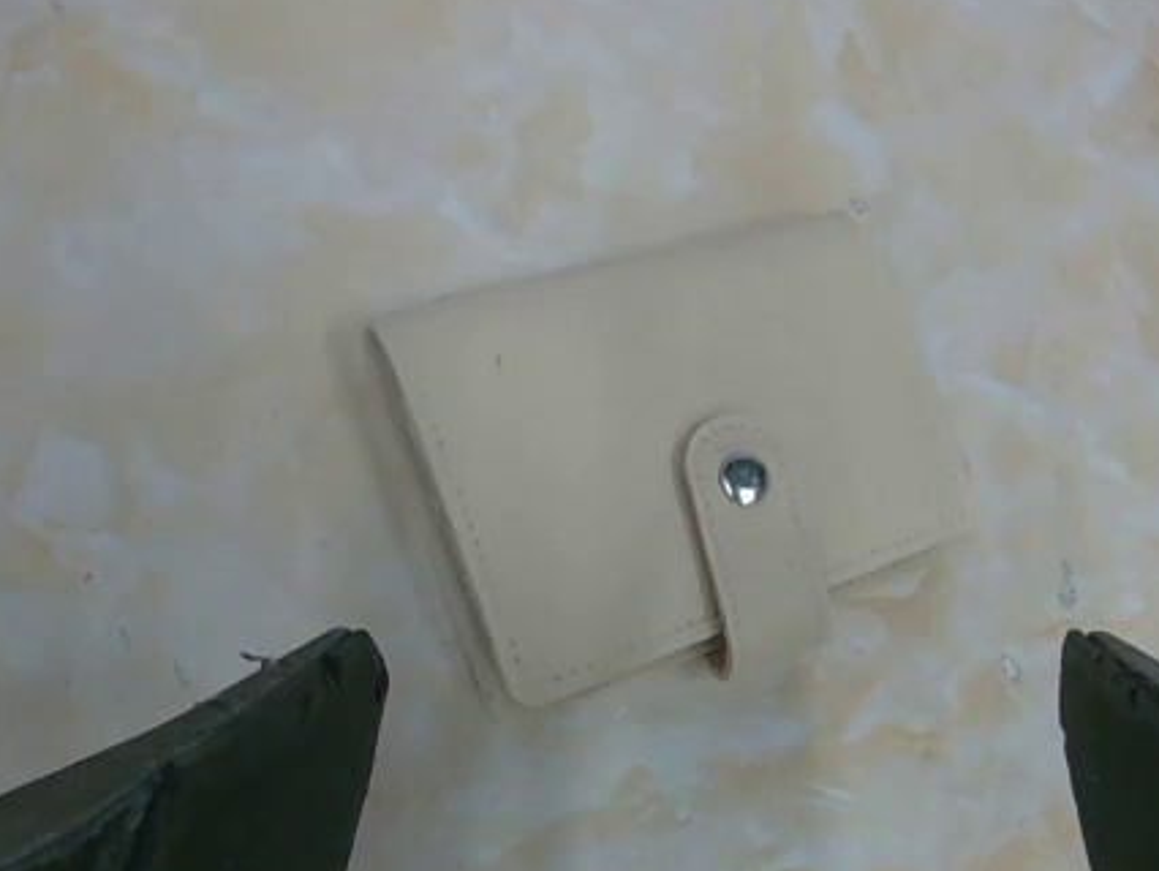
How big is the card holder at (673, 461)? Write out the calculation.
Real span ≈ 8.3 cm
Edges: (618, 259), (762, 676)
Span in the image = sqrt((762 - 618)^2 + (676 - 259)^2) = 441 px
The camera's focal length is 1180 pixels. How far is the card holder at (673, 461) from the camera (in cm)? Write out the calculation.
Depth = focal length * real span / span in the image = 1180 * 8.3 / 441 = 22.2 cm
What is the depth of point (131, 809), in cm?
8.9
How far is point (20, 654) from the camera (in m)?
0.186
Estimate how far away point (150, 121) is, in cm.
21.5
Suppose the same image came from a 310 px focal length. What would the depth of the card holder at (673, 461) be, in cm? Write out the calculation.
Depth = focal length * real span / span in the image = 310 * 8.3 / 441 = 5.8 cm
